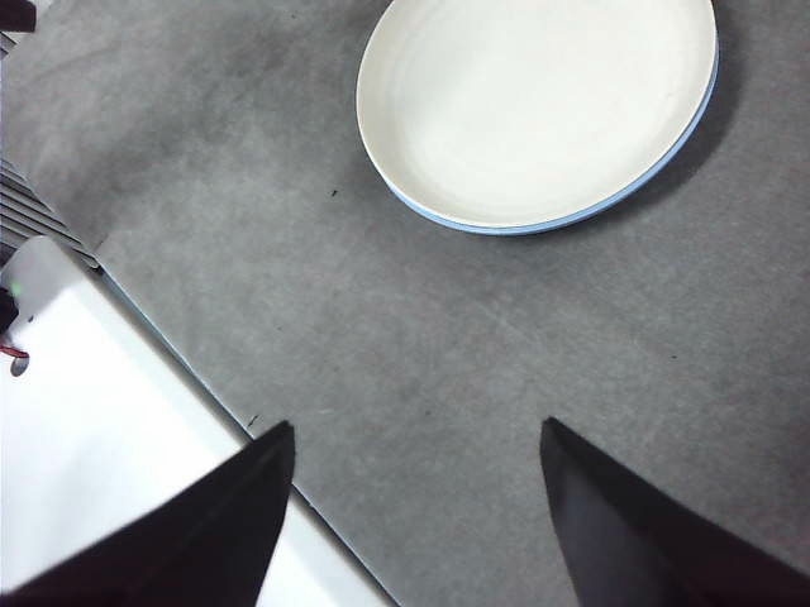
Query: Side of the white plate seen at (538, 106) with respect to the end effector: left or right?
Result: Right
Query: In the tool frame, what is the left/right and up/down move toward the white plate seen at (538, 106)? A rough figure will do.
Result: 0.07 m to the right, 0.06 m up
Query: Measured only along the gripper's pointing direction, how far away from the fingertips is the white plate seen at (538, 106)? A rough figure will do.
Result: About 0.26 m
